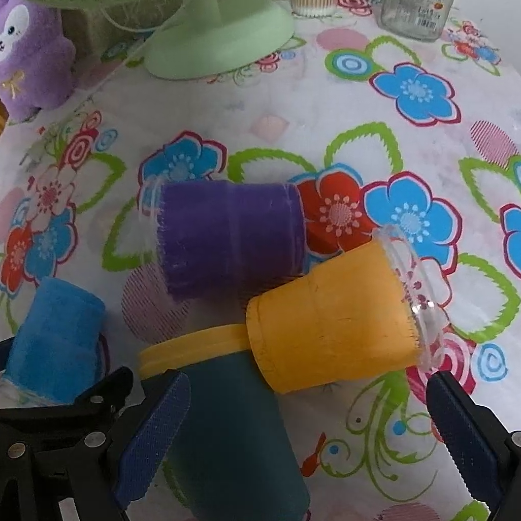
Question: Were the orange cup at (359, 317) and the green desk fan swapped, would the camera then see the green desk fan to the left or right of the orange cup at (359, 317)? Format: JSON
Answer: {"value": "right"}

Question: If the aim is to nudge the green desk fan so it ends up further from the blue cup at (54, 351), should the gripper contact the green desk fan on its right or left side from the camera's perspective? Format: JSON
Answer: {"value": "left"}

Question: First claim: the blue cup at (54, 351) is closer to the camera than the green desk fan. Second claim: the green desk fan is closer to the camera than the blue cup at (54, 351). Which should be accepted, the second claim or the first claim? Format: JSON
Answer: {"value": "the first claim"}

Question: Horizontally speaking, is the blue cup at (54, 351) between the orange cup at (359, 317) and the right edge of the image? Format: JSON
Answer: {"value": "no"}

